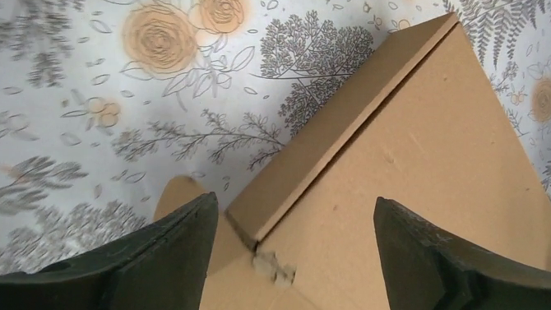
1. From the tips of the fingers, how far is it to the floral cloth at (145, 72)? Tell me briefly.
The gap is 122 millimeters.
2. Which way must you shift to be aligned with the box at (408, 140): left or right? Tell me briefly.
Right, that's it.
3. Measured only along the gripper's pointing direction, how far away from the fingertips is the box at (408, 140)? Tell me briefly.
The box at (408, 140): 63 millimeters.
